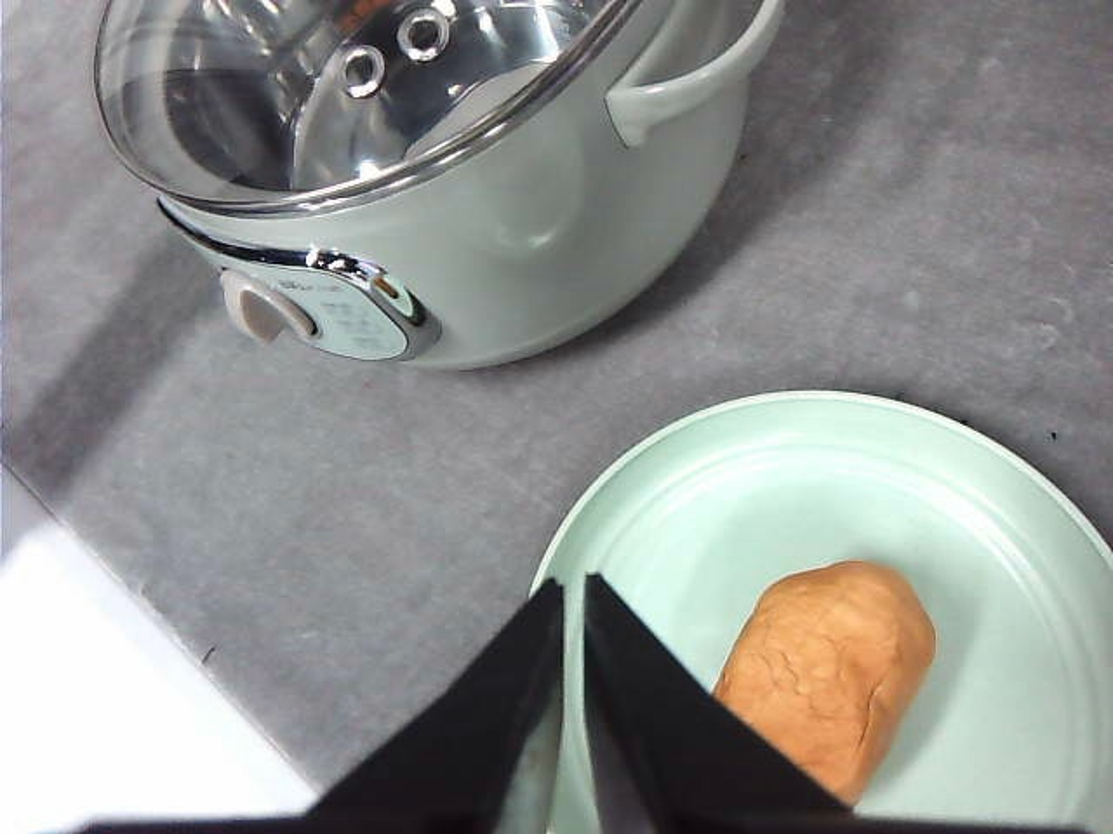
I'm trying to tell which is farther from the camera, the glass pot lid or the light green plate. the glass pot lid
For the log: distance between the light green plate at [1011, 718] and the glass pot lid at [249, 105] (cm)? 39.4 centimeters
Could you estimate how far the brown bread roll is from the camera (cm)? 21.8 centimeters
